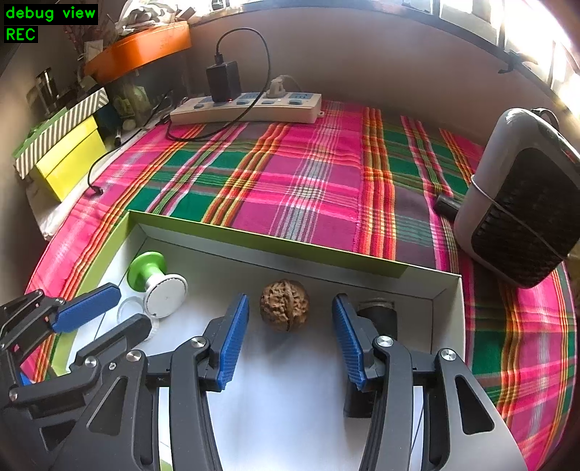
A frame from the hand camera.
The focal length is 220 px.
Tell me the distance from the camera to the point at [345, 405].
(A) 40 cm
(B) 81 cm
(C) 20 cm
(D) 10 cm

D

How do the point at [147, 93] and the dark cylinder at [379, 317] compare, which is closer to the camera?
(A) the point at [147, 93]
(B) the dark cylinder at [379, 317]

B

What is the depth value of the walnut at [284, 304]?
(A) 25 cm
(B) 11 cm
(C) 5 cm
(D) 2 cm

B

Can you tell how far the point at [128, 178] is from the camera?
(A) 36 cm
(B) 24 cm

B

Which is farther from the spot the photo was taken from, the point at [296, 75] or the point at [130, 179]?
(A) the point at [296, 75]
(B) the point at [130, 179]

A

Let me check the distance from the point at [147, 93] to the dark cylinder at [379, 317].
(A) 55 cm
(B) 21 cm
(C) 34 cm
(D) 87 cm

A

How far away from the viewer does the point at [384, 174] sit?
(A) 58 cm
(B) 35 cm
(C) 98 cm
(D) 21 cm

D

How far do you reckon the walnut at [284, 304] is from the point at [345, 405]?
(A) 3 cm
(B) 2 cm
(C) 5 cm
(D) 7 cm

D

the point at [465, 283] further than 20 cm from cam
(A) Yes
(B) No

B

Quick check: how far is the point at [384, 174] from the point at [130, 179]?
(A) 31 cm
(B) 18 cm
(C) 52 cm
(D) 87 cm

A

